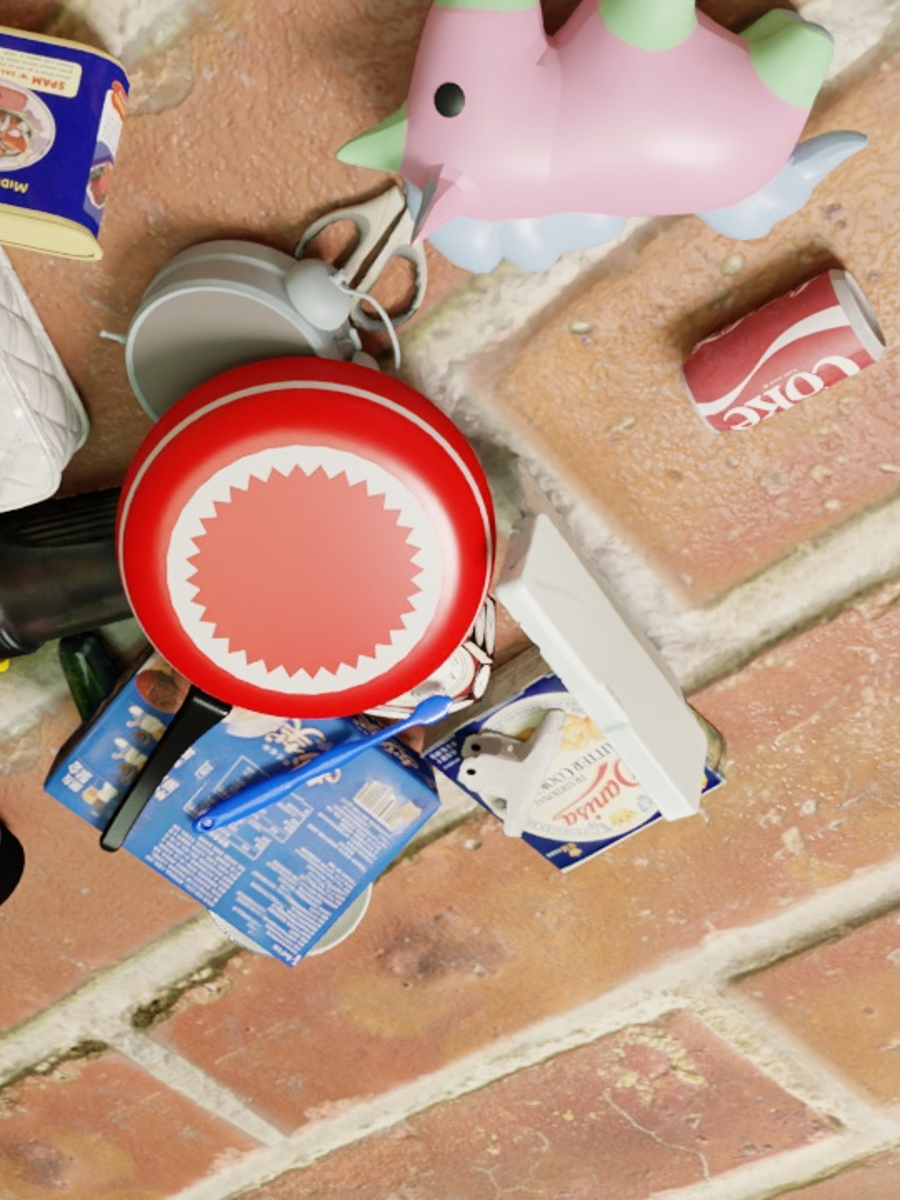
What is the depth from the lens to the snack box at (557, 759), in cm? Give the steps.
Opposite edges: (510, 835), (702, 714)
Real size parallel to the image plane ≈ 14.9 cm
Size in pixels = √((702 − 510)² + (835 − 714)²) = 227 px
Focal length ≈ 1530 px
Distance from the camera = focal length × real size / size in pixels = 1530 × 14.9 / 227 = 100.4 cm
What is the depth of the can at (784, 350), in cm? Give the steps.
Opposite edges: (692, 404), (869, 305)
Real size parallel to the image plane ≈ 10.6 cm
Size in pixels = √((869 − 692)² + (404 − 305)²) = 203 px
Distance from the camera = focal length × real size / size in pixels = 1530 × 10.6 / 203 = 79.9 cm
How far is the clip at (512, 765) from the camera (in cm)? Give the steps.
Opposite edges: (560, 708), (507, 834)
Real size parallel to the image plane ≈ 8.6 cm
Size in pixels = √((560 − 507)² + (834 − 708)²) = 137 px
Distance from the camera = focal length × real size / size in pixels = 1530 × 8.6 / 137 = 96.0 cm
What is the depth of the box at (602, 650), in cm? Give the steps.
Opposite edges: (510, 535), (700, 796)
Real size parallel to the image plane ≈ 18.6 cm
Size in pixels = √((700 − 510)² + (796 − 535)²) = 323 px
Distance from the camera = focal length × real size / size in pixels = 1530 × 18.6 / 323 = 88.1 cm
